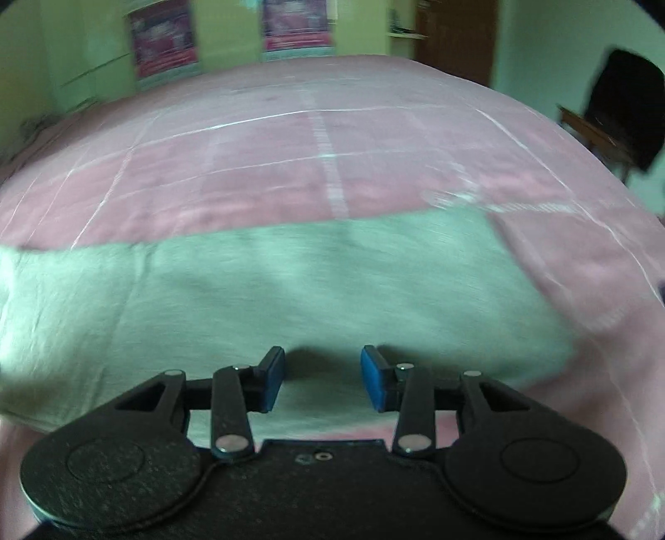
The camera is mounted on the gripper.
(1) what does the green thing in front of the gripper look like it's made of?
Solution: it looks like soft fabric, maybe a towel or some other cloth.
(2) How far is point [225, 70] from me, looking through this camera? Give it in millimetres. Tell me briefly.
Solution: Roughly 928 millimetres.
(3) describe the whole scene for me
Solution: a black gripper with blue-tipped fingers is held over a light green cloth spread on a pink surface with pale crossing lines, which looks like a bed. behind it are a yellow-green wall with two purplish posters and a brown door. a dark chair with wooden arms sits off to the right.
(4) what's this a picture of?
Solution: it's a gripper's view of a green cloth lying on a pink checked bedspread in a room with posters, a door and a chair in the background.
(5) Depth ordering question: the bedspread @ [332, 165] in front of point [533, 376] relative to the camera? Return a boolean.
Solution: false
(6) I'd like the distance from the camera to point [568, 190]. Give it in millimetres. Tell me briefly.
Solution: Somewhere near 278 millimetres.
